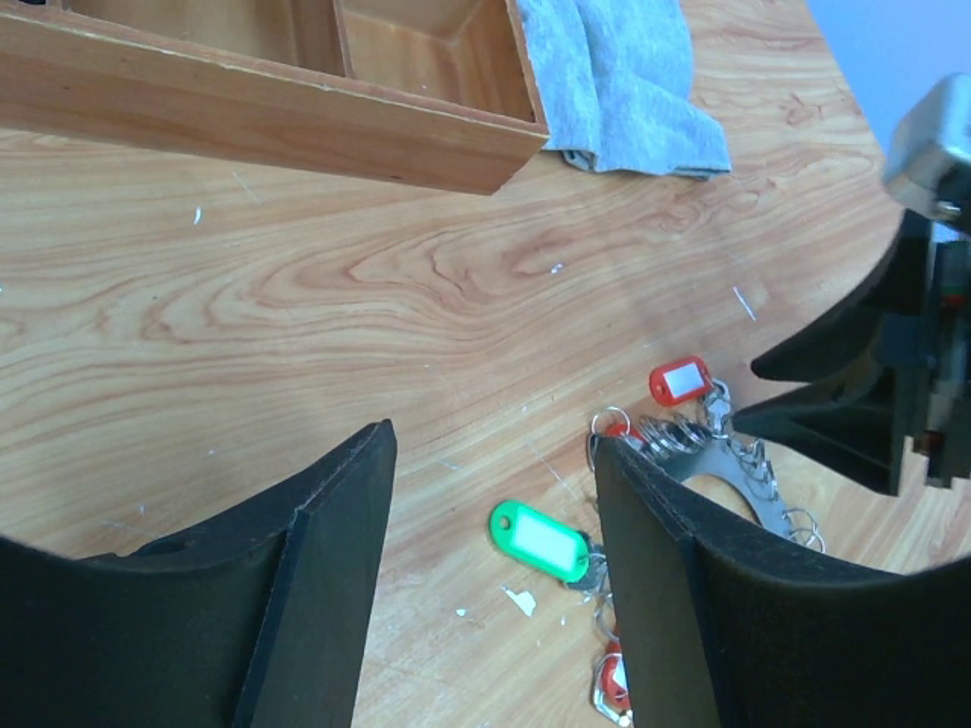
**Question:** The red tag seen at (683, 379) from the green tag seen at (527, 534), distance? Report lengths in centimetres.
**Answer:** 13.8 cm

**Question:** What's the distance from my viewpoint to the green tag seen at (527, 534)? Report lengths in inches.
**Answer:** 9.5 in

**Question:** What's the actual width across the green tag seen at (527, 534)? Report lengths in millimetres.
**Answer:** 21 mm

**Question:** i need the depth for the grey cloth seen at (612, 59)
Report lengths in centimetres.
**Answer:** 33.4 cm

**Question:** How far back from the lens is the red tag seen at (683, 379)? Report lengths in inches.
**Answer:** 12.8 in

